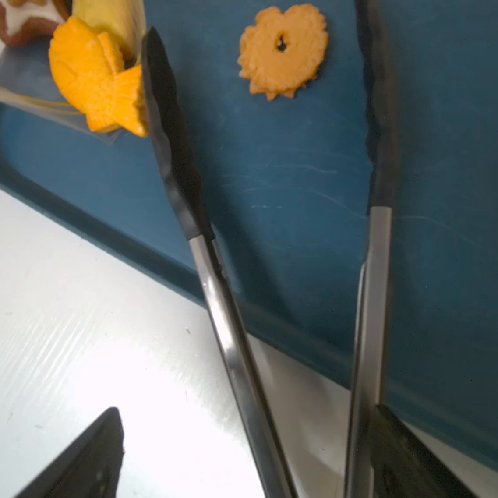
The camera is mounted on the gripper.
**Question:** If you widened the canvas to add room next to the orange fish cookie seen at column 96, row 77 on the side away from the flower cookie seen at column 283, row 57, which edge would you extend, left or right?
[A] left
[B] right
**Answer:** [A] left

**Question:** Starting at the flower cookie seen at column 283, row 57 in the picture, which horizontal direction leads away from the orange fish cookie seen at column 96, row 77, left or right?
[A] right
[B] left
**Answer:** [A] right

